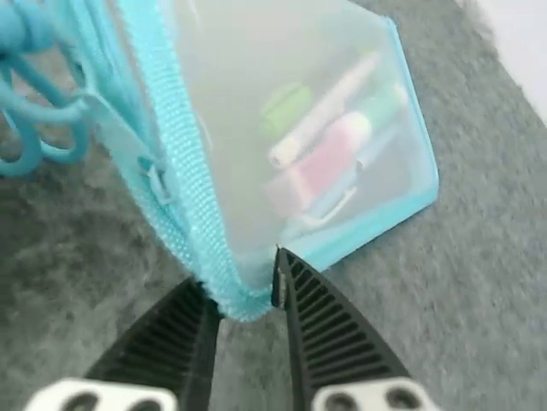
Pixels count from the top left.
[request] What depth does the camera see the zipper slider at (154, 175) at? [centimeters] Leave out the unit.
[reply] 12
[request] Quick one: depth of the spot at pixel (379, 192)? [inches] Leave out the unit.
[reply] 9
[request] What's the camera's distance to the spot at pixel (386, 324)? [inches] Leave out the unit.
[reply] 9
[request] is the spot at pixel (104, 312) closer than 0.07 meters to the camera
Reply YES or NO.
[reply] NO
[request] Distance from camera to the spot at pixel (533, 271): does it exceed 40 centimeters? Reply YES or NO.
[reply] NO
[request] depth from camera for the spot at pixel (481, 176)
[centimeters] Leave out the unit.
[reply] 28
